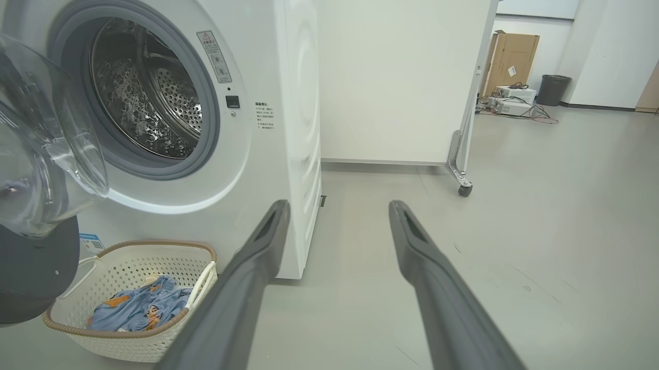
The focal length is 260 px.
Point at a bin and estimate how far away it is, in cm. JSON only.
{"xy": [553, 88], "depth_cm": 245.4}
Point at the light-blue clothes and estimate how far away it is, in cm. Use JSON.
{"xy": [138, 309], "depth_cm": 53.9}
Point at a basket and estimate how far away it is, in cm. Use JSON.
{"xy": [119, 347], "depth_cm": 45.6}
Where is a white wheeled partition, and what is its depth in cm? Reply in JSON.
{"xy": [401, 77], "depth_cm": 100.2}
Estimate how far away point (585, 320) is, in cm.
58.8
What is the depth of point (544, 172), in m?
1.28
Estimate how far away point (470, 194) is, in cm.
110.2
